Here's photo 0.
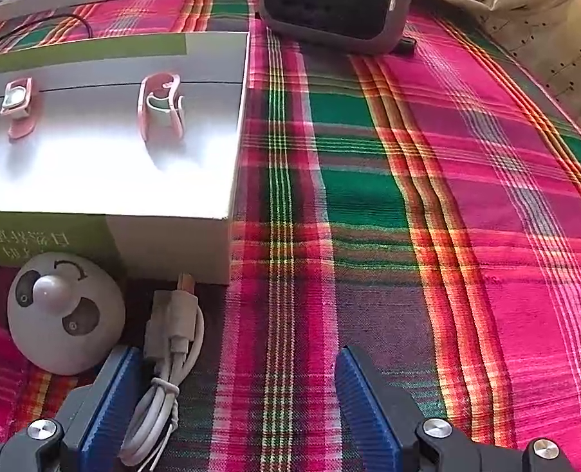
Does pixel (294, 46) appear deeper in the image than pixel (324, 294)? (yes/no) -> Yes.
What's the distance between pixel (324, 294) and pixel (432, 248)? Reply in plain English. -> As the crow flies, pixel (324, 294) to pixel (432, 248) is 55 millimeters.
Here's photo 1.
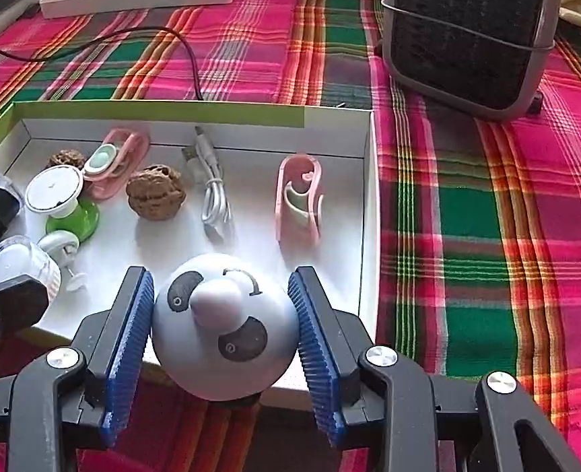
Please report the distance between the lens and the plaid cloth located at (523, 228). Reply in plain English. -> In this image, the depth of the plaid cloth located at (523, 228) is roughly 209 millimeters.
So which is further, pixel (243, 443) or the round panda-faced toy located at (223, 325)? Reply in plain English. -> In terms of distance to the camera, between pixel (243, 443) and the round panda-faced toy located at (223, 325) the larger belongs to pixel (243, 443).
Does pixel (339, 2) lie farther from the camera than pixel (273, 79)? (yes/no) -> Yes.
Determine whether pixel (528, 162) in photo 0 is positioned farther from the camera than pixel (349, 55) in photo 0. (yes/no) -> No.
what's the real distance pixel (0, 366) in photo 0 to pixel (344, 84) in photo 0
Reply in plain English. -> The vector from pixel (0, 366) in photo 0 to pixel (344, 84) in photo 0 has a length of 245 millimeters.
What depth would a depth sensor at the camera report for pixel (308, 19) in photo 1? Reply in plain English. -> Pixel (308, 19) in photo 1 has a depth from the camera of 356 millimeters.
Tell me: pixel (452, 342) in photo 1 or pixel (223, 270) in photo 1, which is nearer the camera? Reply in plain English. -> In the depth comparison of pixel (452, 342) in photo 1 and pixel (223, 270) in photo 1, the closer one is pixel (223, 270) in photo 1.
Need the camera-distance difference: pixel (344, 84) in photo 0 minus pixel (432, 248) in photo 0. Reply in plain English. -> Relative to the camera, pixel (344, 84) in photo 0 is deeper than pixel (432, 248) in photo 0 by 85 millimeters.
